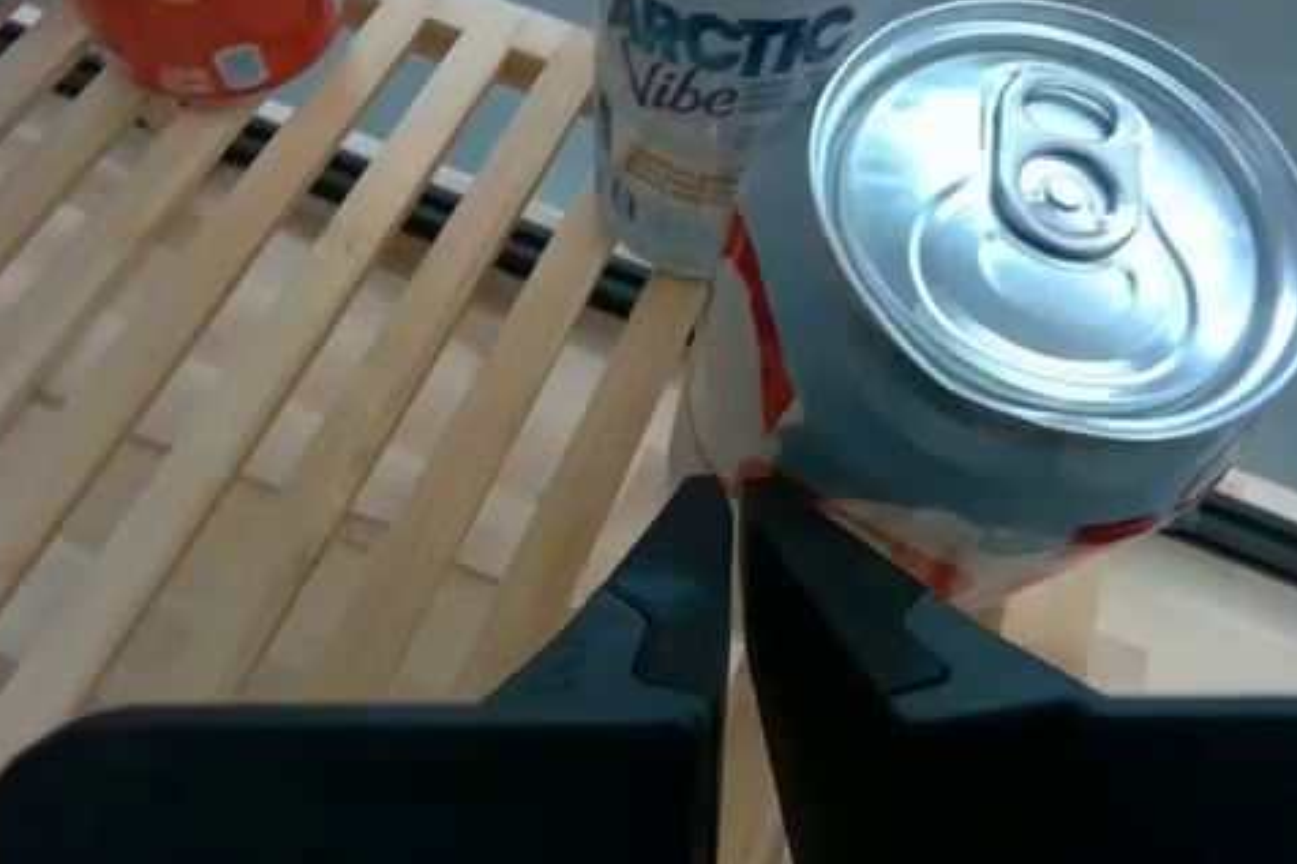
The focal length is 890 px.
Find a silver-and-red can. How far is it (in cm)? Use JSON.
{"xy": [1020, 298], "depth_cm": 9.0}
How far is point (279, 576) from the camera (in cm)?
19.0
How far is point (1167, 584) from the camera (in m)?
0.372
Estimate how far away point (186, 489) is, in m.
0.195
